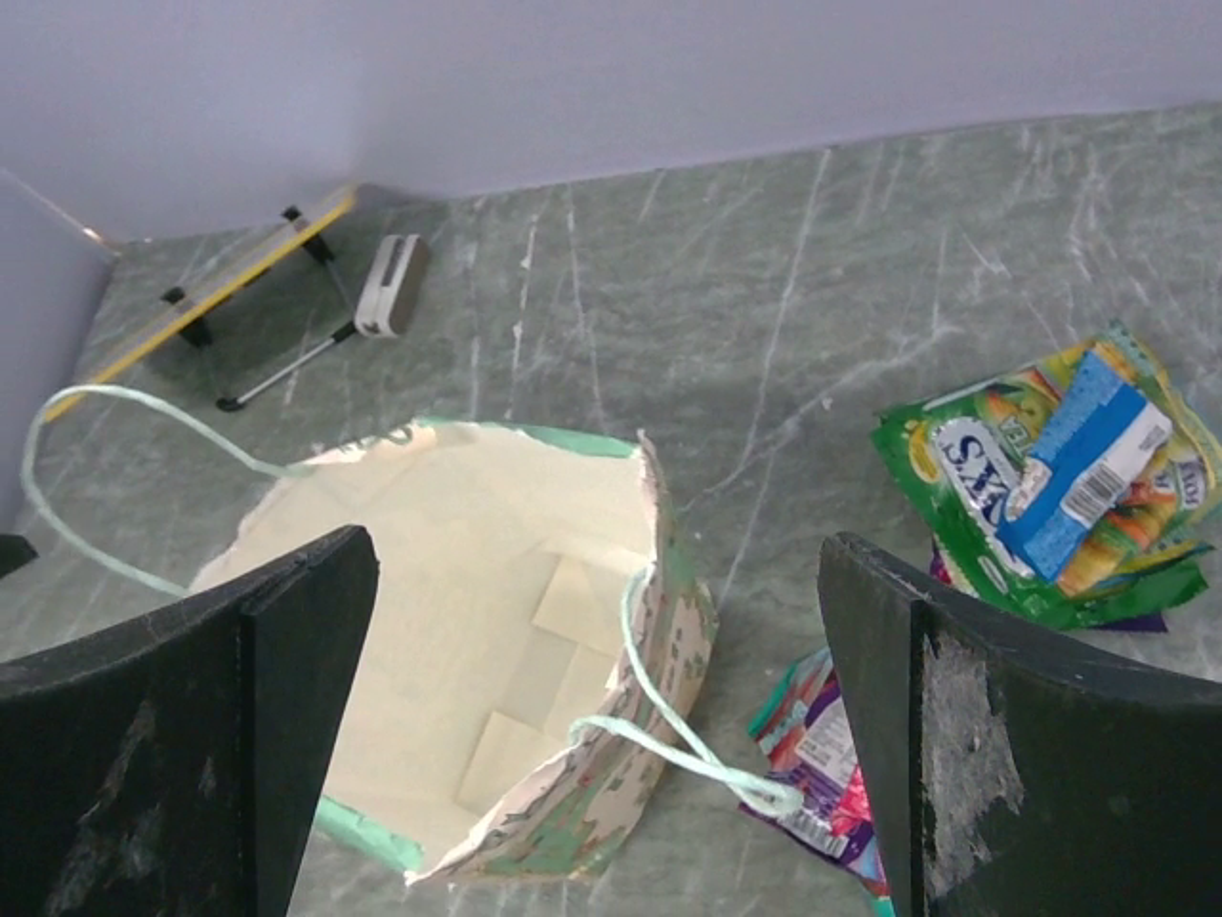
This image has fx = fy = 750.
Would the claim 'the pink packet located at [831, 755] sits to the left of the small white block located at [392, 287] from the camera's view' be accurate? no
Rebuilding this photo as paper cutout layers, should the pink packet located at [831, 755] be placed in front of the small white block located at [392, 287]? yes
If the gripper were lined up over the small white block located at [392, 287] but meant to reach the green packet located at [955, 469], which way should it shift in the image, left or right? right
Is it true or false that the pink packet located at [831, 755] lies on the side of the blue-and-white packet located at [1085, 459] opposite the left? false
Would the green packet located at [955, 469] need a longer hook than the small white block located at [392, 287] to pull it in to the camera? no
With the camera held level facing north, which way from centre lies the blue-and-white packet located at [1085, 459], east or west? east
